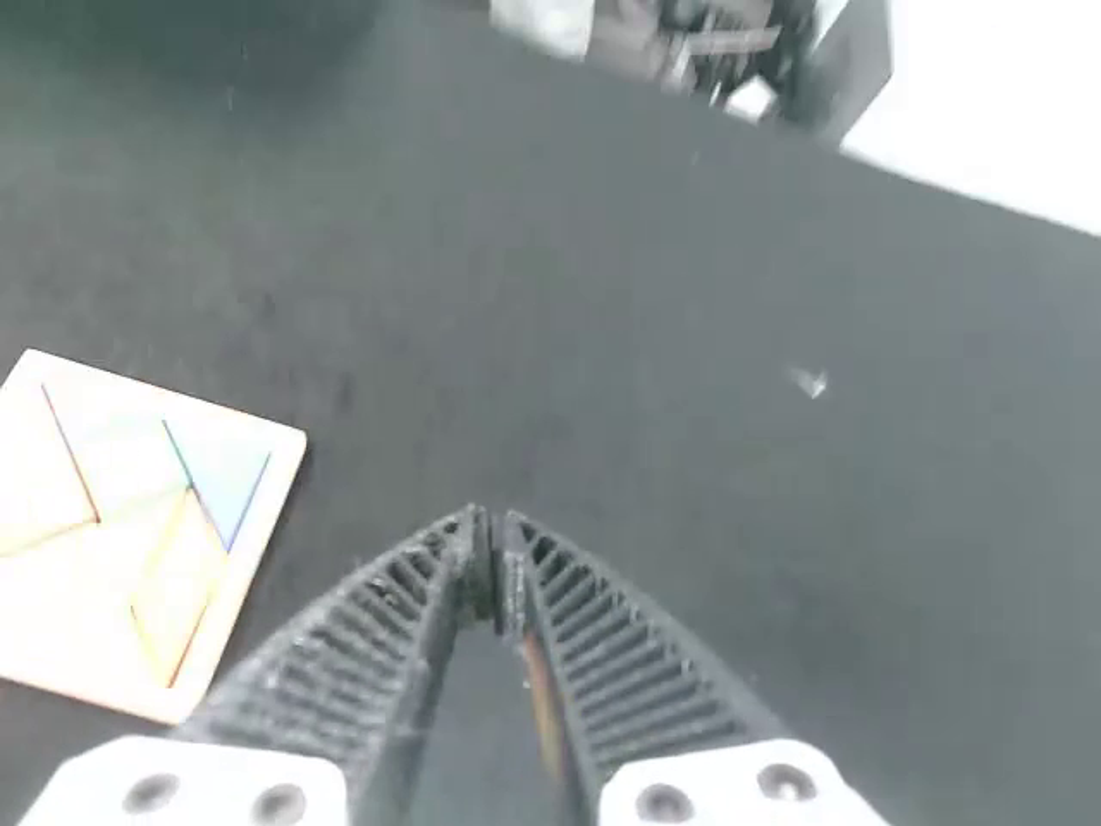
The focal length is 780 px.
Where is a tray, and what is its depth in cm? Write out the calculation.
Location: (174, 413)
Edges: (69, 695), (162, 387)
Apparent span = sqrt((162 - 69)^2 + (695 - 387)^2) = 322 px
Real span: about 12.3 cm
Distance from the camera = focal length * real span / apparent span = 780 * 12.3 / 322 = 29.8 cm
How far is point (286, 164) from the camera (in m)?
0.393
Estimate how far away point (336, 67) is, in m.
0.424
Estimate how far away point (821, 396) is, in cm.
39.8
